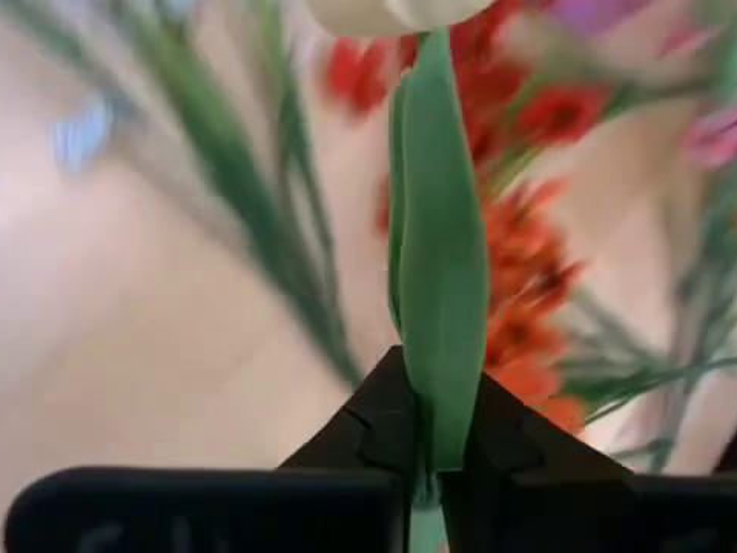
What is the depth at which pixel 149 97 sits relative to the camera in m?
0.190

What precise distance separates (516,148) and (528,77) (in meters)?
0.031

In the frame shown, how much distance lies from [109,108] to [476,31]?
168mm

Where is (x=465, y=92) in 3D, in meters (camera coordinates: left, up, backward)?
(-0.045, 0.085, -0.232)

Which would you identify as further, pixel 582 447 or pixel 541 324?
pixel 541 324

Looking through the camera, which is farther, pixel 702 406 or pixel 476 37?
pixel 702 406

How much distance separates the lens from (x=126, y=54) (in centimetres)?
18.7

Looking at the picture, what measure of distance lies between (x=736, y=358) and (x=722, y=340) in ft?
0.094

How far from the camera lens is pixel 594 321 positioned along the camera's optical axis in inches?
11.95

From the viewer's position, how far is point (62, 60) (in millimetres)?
176

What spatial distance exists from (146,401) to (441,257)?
0.484 ft

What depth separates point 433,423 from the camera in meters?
0.078

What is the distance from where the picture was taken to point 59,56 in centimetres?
17.6

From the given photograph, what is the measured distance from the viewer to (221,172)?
0.201m

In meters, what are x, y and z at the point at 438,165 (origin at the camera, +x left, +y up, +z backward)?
(-0.011, 0.017, -0.078)

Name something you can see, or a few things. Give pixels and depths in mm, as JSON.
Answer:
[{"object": "broad green stalk", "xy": [438, 277], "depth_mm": 79}]

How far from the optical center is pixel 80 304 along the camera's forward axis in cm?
17.3

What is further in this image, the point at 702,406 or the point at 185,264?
the point at 702,406
